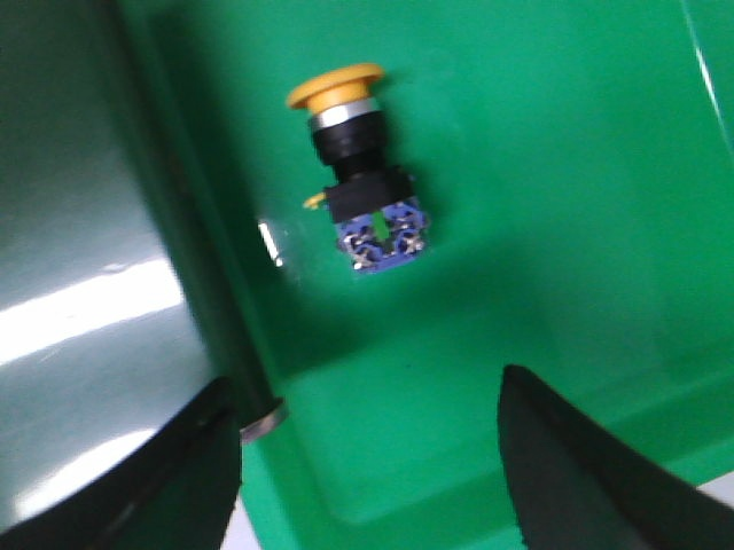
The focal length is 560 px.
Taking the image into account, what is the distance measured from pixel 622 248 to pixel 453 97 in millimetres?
99

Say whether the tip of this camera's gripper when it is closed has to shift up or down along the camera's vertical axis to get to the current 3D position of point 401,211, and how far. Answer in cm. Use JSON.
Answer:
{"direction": "up", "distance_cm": 5.1}

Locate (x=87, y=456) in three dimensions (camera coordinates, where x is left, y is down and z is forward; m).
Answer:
(0.085, 0.060, 0.175)

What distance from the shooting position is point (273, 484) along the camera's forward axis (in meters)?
0.22

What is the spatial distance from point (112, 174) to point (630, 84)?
0.21m

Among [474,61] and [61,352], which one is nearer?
[61,352]

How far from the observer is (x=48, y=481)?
17.5cm

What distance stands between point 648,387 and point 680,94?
12.9 centimetres

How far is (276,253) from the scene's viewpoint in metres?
0.24

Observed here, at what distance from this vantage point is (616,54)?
246mm

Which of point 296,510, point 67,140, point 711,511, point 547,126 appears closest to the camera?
point 711,511

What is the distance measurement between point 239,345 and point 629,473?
129 mm

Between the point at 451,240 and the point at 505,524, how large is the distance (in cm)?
11.6

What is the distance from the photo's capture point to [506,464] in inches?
4.35

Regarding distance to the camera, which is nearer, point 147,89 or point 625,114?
point 147,89

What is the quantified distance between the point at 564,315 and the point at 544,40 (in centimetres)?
11.9

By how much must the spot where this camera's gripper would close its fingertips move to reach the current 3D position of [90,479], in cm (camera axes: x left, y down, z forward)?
(8.7, 3.5, 5.9)

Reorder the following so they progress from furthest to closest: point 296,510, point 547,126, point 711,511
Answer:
1. point 547,126
2. point 296,510
3. point 711,511

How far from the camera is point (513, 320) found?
0.814 feet

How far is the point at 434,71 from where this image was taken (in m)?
0.24

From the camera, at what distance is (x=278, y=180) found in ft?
0.79

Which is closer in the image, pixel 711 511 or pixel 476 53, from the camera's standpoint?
pixel 711 511

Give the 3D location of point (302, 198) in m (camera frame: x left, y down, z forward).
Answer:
(0.026, -0.027, 0.241)

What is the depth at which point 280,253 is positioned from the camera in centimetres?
24.1

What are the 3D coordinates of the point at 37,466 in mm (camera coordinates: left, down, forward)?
(100, 63, 174)

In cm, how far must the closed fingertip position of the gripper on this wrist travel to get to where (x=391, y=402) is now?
13.4

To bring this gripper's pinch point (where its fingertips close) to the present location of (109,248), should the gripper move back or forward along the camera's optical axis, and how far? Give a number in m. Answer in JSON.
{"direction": "forward", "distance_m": 0.057}
